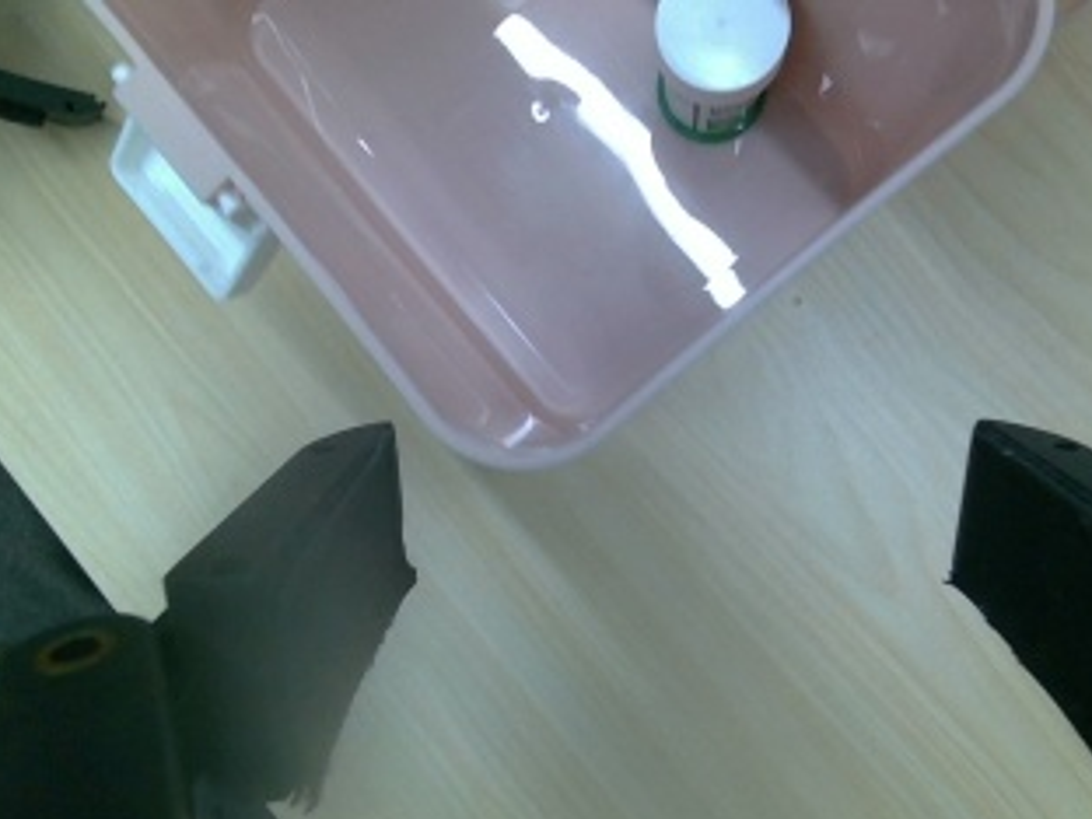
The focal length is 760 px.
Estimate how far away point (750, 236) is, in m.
0.279
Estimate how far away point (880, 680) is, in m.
0.283
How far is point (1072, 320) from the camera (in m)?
0.275
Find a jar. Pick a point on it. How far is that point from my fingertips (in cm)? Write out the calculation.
Where the fingertips would meet: pixel (671, 463), depth ≈ 11.2 cm
Jar: pixel (719, 64), depth ≈ 22.3 cm
Forward = object depth - fingertip depth = 22.3 - 11.2 = 11.1 cm
Right of the fingertips ≈ 2.3 cm
Down from the fingertips ≈ -11.1 cm
Distance = sqrt(forward^2 + right^2 + down^2) = sqrt(11.1^2 + 2.3^2 + (-11.1)^2) = 15.9 cm
